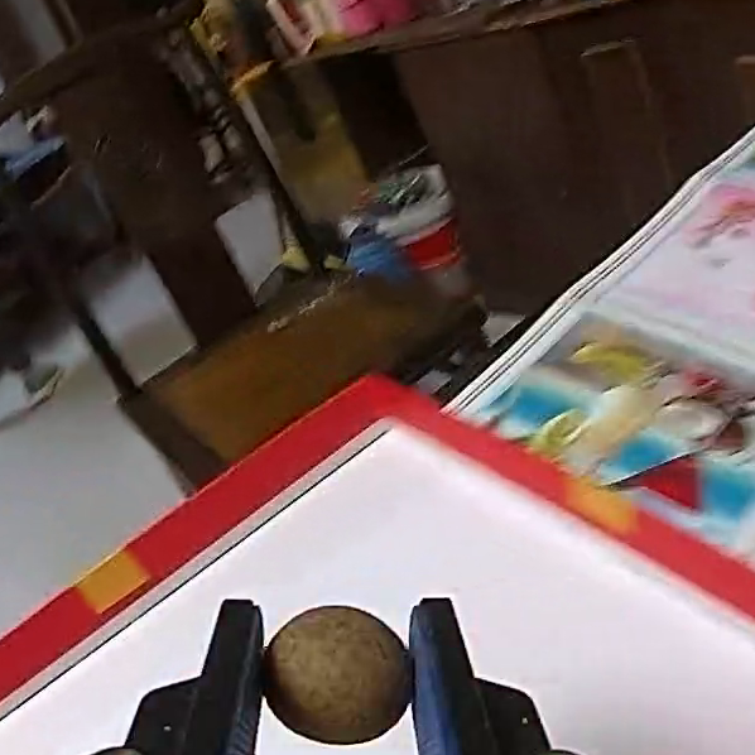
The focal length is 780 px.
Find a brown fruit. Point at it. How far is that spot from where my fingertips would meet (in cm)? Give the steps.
Where the fingertips would meet: pixel (335, 645), depth ≈ 12.9 cm
Brown fruit: pixel (335, 659), depth ≈ 10.4 cm
Forward = object depth - fingertip depth = 10.4 - 12.9 = -2.5 cm
Right of the fingertips ≈ 0.0 cm
Down from the fingertips ≈ -0.5 cm
Distance = √(forward² + right² + down²) = √((-2.5)² + 0.0² + (-0.5)²) = 2.5 cm
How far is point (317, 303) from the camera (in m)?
1.158
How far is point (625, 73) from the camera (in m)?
1.236
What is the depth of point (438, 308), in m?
1.010
